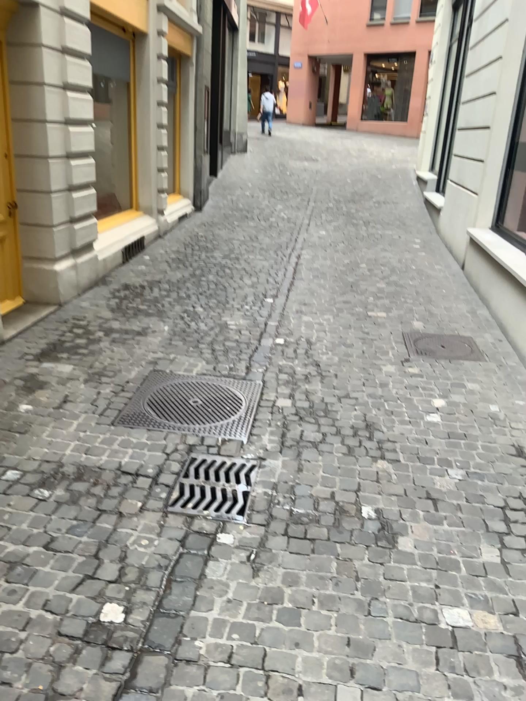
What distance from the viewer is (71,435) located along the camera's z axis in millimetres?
3314

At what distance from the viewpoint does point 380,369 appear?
14.3ft

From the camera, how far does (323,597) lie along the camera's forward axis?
88.0 inches

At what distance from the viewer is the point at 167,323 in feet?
16.1

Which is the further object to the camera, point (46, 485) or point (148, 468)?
point (148, 468)

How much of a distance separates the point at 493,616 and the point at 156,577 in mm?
1284

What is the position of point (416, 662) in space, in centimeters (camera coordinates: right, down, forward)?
(51, 106, 194)

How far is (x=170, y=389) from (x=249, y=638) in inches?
84.2

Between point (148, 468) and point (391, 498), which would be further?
point (148, 468)

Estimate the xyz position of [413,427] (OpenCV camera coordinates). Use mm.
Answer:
(927, 515, 3570)

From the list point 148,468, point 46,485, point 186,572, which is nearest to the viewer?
point 186,572

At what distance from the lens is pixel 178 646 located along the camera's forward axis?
6.47 feet

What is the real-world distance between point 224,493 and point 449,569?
3.56 ft

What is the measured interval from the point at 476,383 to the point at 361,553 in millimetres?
2169

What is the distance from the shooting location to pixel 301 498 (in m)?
2.87

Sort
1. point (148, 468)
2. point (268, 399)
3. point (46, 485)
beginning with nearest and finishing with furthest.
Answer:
point (46, 485) < point (148, 468) < point (268, 399)

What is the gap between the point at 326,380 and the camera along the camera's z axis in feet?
13.7

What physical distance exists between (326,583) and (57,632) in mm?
1004

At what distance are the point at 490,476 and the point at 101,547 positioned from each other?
1.99 metres

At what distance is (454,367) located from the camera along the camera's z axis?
4508mm

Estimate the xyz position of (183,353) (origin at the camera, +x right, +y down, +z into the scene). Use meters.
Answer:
(-0.60, 0.08, 4.49)

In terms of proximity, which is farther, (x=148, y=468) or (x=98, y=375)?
(x=98, y=375)

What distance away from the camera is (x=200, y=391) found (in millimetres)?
3936
